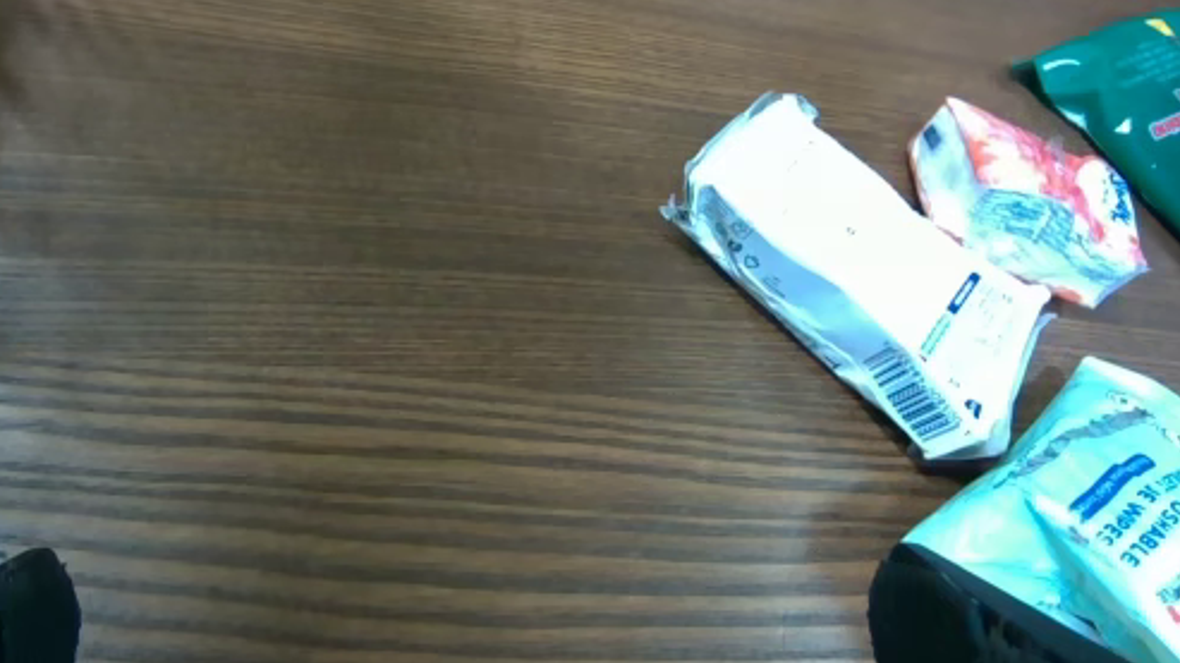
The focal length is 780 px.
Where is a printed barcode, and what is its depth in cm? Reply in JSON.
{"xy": [908, 391], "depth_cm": 23.2}
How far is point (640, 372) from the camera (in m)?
0.235
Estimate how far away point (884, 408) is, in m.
0.238
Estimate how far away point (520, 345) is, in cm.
23.0
